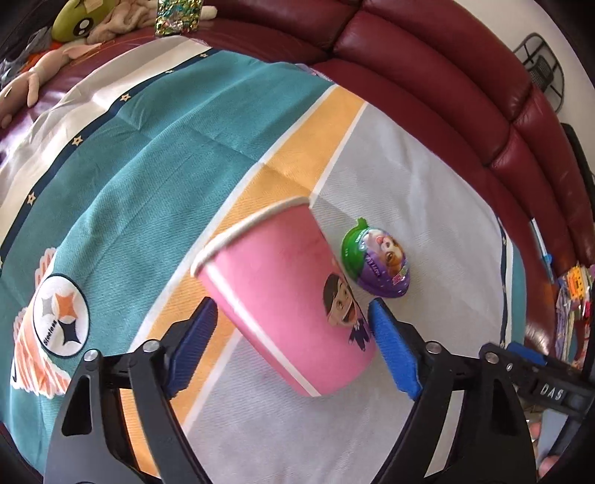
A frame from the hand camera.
[INFO] which nearer the spot at <243, 162> or the spot at <115, 212>: spot at <115, 212>
[INFO] which nearer the spot at <357, 298> or the spot at <339, 100>: spot at <357, 298>
[INFO] which nearer the spot at <324, 259> or the spot at <211, 69>: spot at <324, 259>
[INFO] viewer distance to the spot at <296, 324> (mm): 94
[INFO] spatial distance the spot at <243, 162> to the spot at <357, 298> (mm): 143
